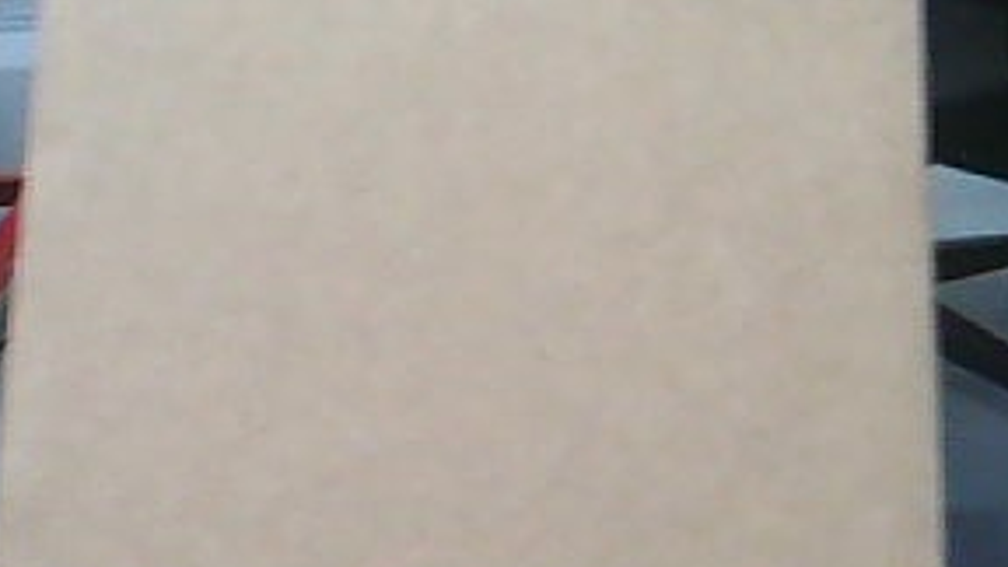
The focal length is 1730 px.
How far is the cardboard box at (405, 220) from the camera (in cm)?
8.5
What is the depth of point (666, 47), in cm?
8.6
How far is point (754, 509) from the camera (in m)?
0.09
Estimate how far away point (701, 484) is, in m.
0.08
